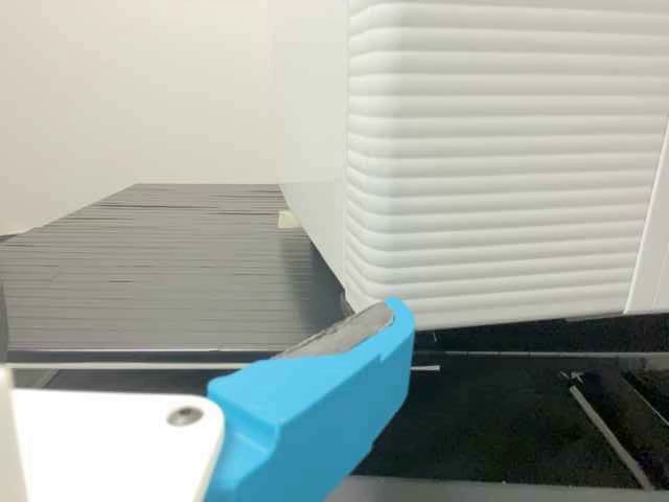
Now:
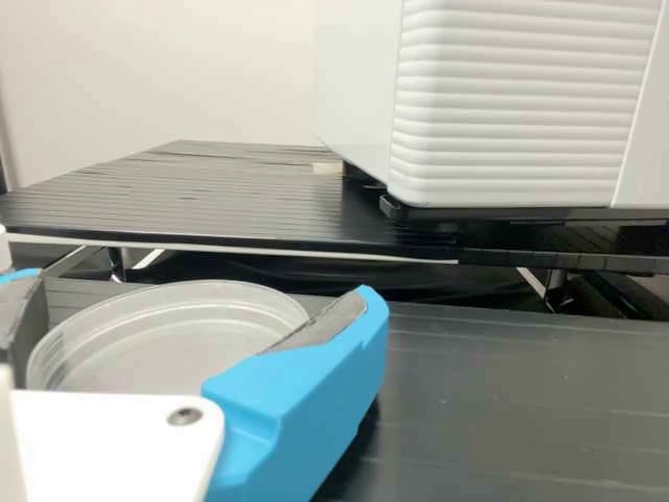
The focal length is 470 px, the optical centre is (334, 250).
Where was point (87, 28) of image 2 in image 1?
[34, 70]
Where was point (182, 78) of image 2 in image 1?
[140, 118]
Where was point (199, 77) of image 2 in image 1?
[158, 116]
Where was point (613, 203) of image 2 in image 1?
[626, 309]
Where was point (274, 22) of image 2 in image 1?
[235, 55]
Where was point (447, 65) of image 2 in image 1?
[407, 164]
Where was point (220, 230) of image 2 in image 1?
[152, 339]
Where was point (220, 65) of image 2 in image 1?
[179, 102]
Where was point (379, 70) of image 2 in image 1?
[330, 149]
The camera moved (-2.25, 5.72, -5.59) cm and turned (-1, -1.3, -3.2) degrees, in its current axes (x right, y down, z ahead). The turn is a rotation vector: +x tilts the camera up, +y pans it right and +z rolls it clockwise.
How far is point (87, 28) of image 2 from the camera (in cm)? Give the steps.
Match in image 1: (34, 70)
Lens distortion: small
Corrected for the turn = (34, 70) rotated by (1, 1.3, 3.2) degrees = (57, 47)
Parallax in x = 57 - 87 = -30 px
Pixels from centre = 57 - 334 = -277 px
Depth = (focal length * move right - pixels from centre * move ahead) / parallax = (470 * (-2.25) - (-277) * (-5.59)) / (-30) = (-1057.5 - 1548.43) / (-30) = -2605.93 / (-30) = 86.9 cm
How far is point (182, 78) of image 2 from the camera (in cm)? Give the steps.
Match in image 1: (140, 118)
Lens distortion: small
Corrected for the turn = (140, 118) rotated by (1, 1.3, 3.2) degrees = (159, 100)
Parallax in x = 159 - 182 = -23 px
Pixels from centre = 159 - 334 = -175 px
Depth = (focal length * move right - pixels from centre * move ahead) / parallax = (470 * (-2.25) - (-175) * (-5.59)) / (-23) = (-1057.5 - 978.25) / (-23) = -2035.75 / (-23) = 88.5 cm
